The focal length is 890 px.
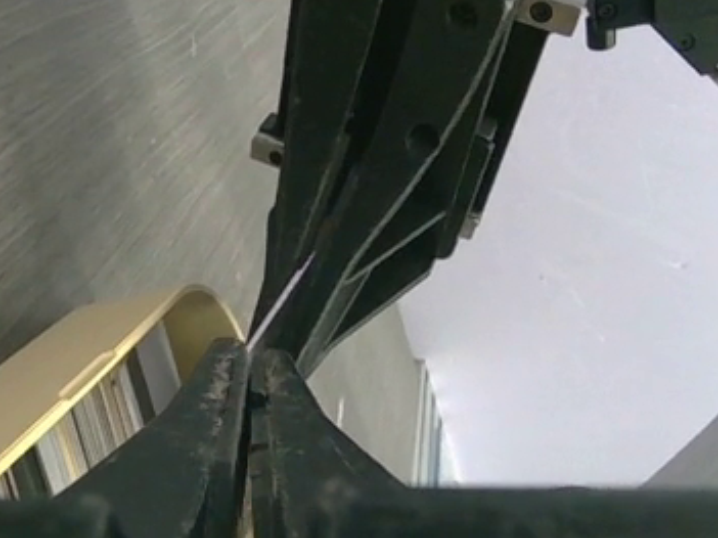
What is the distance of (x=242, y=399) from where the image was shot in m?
0.11

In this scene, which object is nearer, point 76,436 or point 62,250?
point 76,436

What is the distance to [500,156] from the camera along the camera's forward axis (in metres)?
0.27

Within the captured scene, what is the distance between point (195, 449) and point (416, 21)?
15.8 cm

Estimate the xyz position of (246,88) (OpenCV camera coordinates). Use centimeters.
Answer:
(-6.3, -10.0, 48.7)

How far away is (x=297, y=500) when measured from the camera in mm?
80

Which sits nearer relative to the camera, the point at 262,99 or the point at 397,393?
the point at 262,99

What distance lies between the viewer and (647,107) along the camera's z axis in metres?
0.77

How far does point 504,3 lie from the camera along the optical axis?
21.8cm

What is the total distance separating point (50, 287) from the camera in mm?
254

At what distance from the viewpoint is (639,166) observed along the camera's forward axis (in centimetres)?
79.0

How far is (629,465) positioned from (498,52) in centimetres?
77.2

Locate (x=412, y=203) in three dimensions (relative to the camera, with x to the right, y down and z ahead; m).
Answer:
(0.015, -0.020, 0.270)

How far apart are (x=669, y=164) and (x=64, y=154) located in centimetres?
62.6

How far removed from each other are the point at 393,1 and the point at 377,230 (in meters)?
0.06

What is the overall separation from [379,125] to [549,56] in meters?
0.56

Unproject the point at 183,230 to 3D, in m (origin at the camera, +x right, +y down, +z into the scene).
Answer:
(-0.073, -0.016, 0.360)

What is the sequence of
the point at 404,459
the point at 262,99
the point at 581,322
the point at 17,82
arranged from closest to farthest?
the point at 17,82, the point at 262,99, the point at 404,459, the point at 581,322

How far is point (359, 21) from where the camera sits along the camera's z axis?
0.741 feet

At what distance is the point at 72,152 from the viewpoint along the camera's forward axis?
28.2 centimetres

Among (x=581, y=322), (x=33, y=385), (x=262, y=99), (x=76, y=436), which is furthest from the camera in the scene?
(x=581, y=322)

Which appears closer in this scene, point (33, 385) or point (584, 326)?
point (33, 385)

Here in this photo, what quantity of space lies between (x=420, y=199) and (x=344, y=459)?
0.18 meters
